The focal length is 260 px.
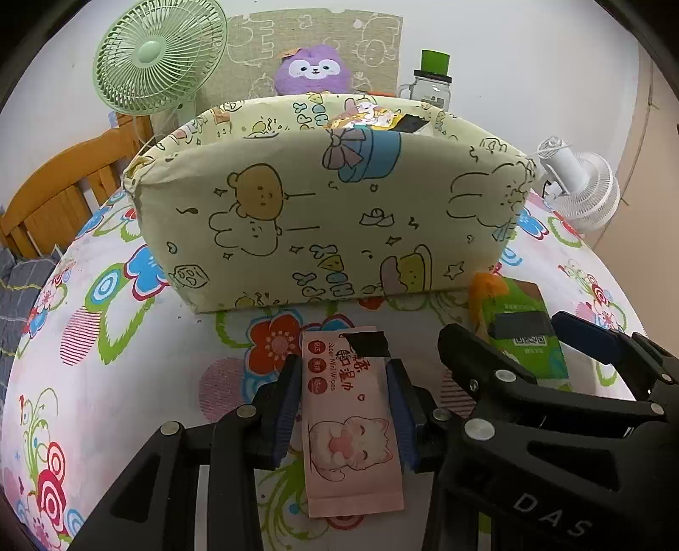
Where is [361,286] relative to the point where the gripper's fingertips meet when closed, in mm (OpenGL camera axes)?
(11, 40, -11)

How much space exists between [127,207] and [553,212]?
599mm

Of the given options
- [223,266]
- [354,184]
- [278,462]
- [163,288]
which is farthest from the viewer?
[163,288]

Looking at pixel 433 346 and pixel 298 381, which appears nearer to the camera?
pixel 298 381

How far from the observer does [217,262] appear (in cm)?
11.0

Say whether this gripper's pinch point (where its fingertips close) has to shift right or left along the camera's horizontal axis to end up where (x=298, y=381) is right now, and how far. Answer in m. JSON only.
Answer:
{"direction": "left", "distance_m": 0.018}

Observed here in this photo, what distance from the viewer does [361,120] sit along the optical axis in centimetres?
14.8

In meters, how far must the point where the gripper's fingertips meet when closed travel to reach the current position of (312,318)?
0.03

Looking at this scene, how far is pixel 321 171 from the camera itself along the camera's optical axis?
0.280 ft

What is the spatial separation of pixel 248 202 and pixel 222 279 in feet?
0.16

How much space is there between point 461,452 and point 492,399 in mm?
21

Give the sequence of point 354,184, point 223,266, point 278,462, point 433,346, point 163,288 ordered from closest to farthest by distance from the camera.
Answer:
point 278,462 < point 354,184 < point 223,266 < point 433,346 < point 163,288

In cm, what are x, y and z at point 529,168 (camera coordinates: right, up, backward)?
(9.3, 6.3, -9.2)

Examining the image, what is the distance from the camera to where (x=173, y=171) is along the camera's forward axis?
0.233 feet

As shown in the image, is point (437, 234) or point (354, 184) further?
point (437, 234)

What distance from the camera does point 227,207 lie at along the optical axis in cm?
8.9

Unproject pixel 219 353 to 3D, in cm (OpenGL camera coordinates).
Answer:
(-6.7, -3.1, -13.0)

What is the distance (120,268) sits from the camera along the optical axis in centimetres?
17.3

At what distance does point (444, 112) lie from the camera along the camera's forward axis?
0.523 feet

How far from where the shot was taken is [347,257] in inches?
4.83

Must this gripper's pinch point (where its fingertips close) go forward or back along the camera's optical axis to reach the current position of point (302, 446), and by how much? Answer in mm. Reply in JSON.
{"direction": "back", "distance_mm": 28}

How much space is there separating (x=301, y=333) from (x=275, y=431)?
0.07 m

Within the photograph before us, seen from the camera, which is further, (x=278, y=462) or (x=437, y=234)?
(x=437, y=234)

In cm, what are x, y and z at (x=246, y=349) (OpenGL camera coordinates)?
(-5.2, -2.9, -13.3)

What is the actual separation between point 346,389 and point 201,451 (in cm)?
6.7

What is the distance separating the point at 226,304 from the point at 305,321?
0.05 metres

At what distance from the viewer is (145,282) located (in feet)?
0.53
